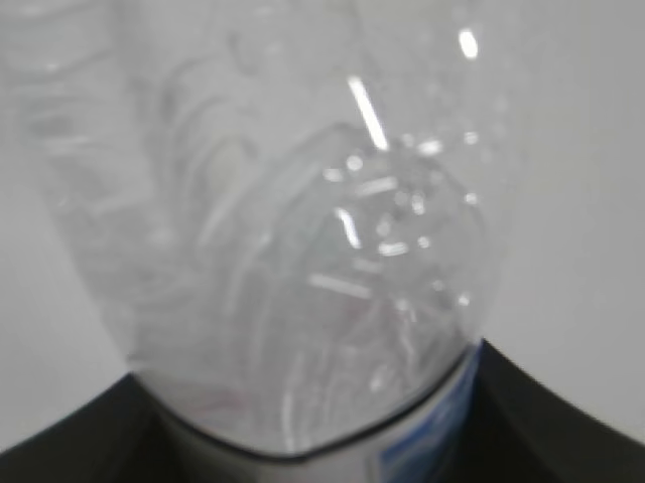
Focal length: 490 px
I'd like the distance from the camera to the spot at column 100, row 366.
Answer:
Around 31.9 centimetres
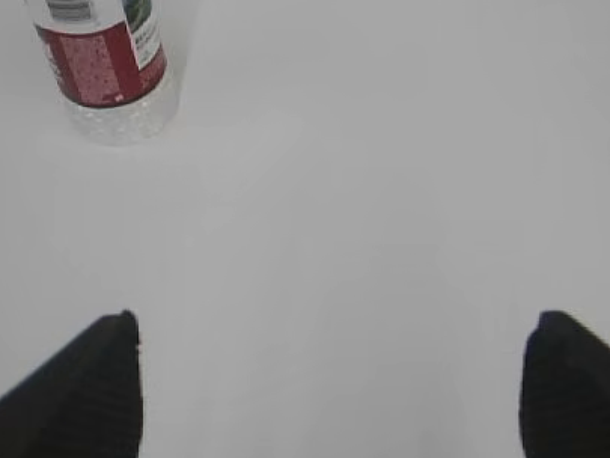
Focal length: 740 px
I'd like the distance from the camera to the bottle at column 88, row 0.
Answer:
Around 35.8 centimetres
